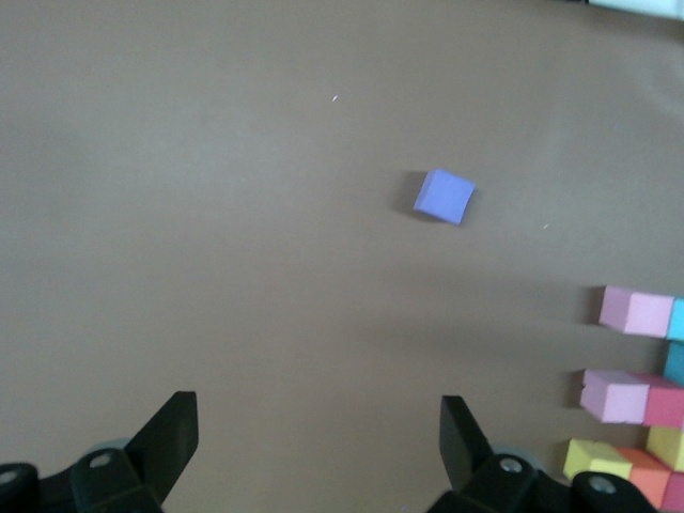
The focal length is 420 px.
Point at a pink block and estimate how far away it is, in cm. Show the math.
Position in the image: (633, 312)
Edges: (632, 333), (639, 292)
Span in pixels = √((639 - 632)² + (333 - 292)²) = 42 px
Actual span ≈ 6.1 cm
Depth = focal length × actual span / span in pixels = 420 × 6.1 / 42 = 61.0 cm
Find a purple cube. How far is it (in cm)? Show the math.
Position in the image: (445, 195)
Edges: (422, 187), (466, 204)
Span in pixels = √((466 - 422)² + (204 - 187)²) = 47 px
Actual span ≈ 6.5 cm
Depth = focal length × actual span / span in pixels = 420 × 6.5 / 47 = 58.1 cm
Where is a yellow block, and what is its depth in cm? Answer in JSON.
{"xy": [588, 454], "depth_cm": 63.5}
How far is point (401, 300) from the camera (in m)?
0.645
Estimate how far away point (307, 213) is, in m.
0.626
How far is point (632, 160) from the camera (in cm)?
62.5
